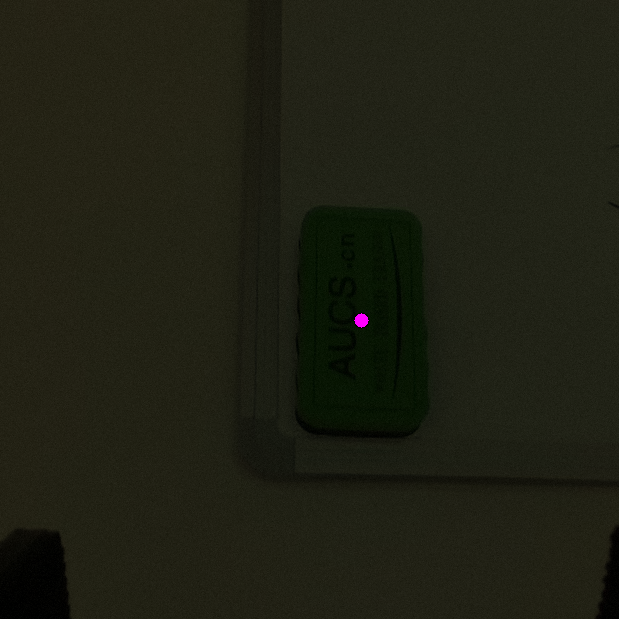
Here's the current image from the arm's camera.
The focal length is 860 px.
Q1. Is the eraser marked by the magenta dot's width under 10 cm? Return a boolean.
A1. true

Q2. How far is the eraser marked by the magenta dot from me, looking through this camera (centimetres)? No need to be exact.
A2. ~39 cm

